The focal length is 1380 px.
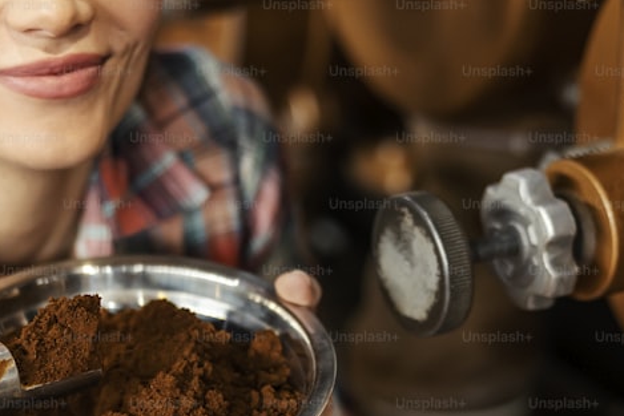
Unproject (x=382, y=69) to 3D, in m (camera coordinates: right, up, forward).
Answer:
(0.07, 0.14, 1.43)

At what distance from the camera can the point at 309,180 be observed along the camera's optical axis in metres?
1.77

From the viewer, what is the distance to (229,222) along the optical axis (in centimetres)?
119

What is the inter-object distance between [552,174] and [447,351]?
0.53 metres

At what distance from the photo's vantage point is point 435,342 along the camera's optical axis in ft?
4.67

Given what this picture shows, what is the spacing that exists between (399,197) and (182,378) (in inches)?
7.9

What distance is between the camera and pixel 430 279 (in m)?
0.88

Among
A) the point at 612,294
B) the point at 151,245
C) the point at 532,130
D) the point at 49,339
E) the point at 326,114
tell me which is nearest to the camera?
the point at 49,339

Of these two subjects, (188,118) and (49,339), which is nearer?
(49,339)

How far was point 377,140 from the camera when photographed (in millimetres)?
1675

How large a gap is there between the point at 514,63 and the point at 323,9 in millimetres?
357

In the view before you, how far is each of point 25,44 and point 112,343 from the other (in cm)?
20

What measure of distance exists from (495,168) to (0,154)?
0.63 meters

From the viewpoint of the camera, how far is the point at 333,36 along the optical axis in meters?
1.64

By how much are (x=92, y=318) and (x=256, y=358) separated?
0.35 feet

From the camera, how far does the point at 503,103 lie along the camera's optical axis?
1.36m

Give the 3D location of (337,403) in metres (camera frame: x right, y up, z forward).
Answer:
(0.02, -0.16, 1.10)

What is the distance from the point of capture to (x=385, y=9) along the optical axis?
1405mm

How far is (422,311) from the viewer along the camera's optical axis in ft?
2.93

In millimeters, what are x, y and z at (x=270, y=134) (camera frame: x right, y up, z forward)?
(-37, 65, 1232)

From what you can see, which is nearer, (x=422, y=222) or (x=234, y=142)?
(x=422, y=222)

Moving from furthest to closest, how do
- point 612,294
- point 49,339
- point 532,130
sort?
point 532,130
point 612,294
point 49,339
